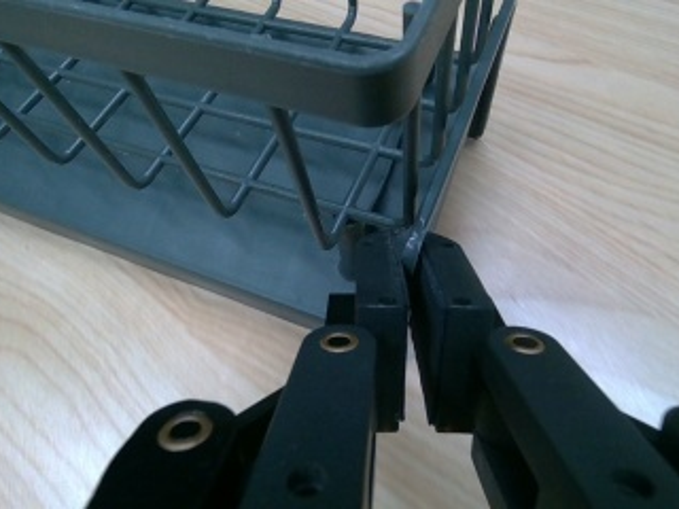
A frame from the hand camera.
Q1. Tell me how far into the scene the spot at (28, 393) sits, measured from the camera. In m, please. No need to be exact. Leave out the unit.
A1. 0.15

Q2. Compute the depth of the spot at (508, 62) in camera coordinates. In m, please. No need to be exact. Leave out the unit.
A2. 0.19

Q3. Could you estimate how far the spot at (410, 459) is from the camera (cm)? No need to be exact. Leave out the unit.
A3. 13

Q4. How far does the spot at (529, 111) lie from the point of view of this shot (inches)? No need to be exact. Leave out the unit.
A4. 7

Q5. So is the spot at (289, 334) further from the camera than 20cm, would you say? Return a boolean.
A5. False

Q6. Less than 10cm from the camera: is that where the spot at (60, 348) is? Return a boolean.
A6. False

